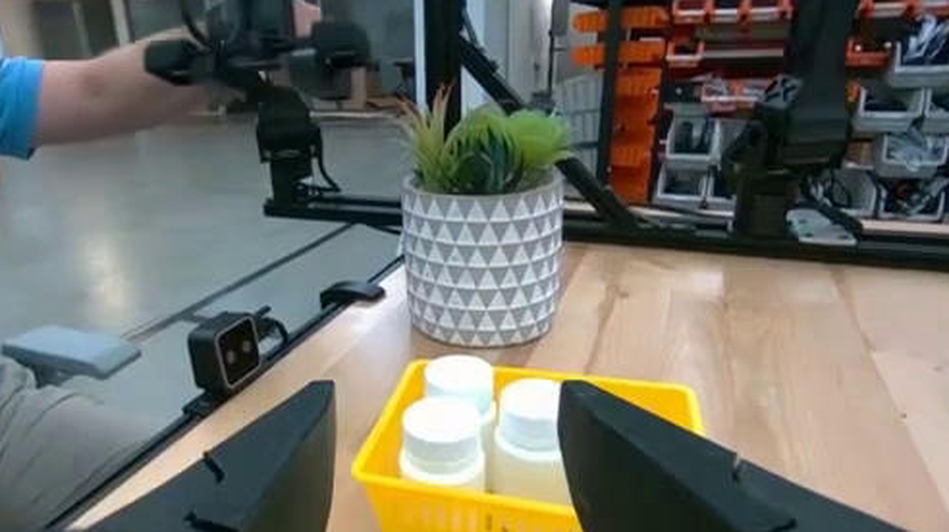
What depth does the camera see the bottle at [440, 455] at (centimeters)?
27.9 cm
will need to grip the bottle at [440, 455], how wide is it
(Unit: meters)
0.035 m
